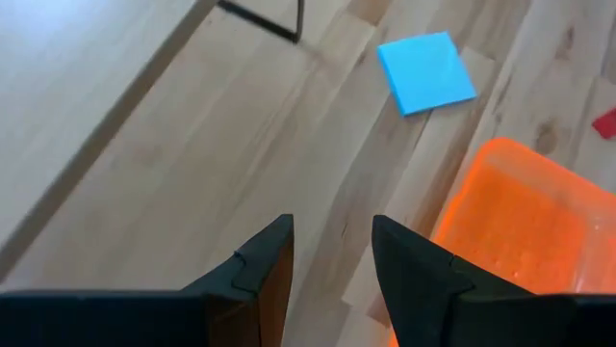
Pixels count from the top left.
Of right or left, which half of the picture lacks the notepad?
left

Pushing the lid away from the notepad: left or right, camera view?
right

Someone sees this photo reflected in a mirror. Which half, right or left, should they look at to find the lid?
left

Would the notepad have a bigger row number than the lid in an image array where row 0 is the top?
no

